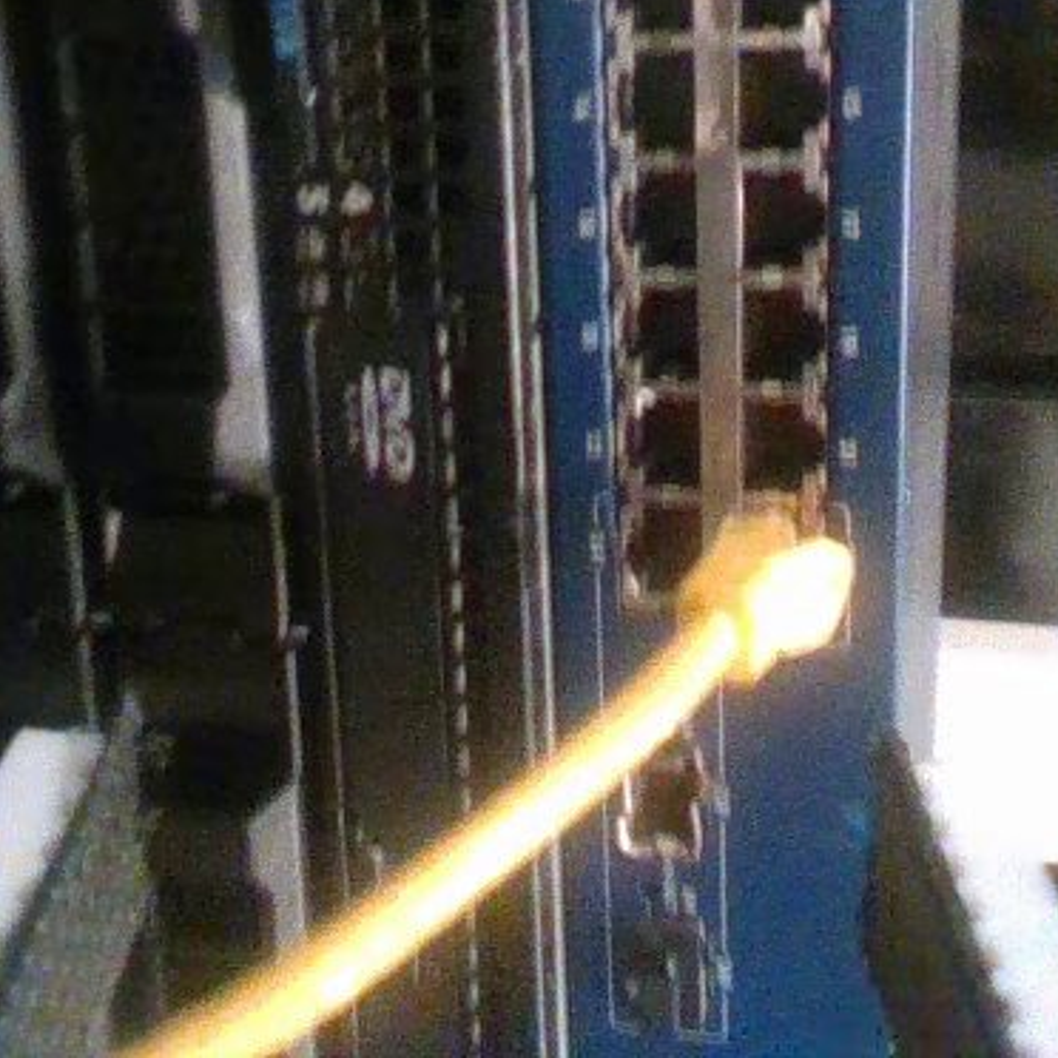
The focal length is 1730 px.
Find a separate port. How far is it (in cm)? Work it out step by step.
Position in the image: (658, 823)
Edges: (623, 794), (700, 801)
Size in pixels = sqrt((700 - 623)^2 + (801 - 794)^2) = 77 px
Actual size ≈ 1.0 cm
Distance from the camera = focal length * actual size / size in pixels = 1730 * 1.0 / 77 = 22.5 cm
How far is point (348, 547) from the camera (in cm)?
21.8
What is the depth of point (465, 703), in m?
0.220
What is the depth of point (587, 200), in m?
0.210
